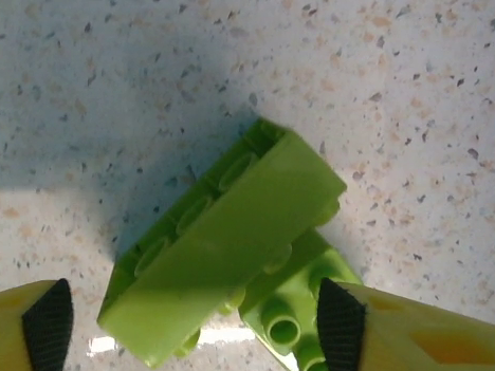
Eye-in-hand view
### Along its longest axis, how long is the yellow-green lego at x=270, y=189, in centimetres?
6.3 centimeters

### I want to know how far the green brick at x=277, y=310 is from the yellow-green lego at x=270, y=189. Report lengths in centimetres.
3.7 centimeters

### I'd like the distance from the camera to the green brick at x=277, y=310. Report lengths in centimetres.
10.6 centimeters

